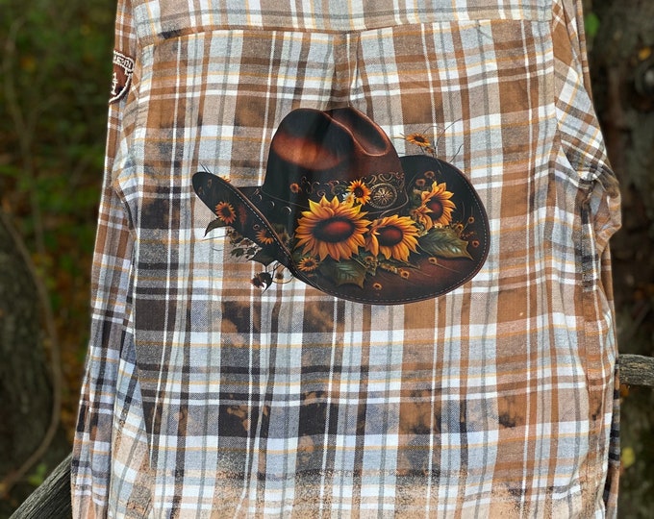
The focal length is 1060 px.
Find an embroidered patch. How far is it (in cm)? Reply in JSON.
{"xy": [120, 76], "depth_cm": 97.5}
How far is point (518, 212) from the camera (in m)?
0.947
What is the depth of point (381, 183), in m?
0.946
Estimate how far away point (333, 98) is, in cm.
94.4
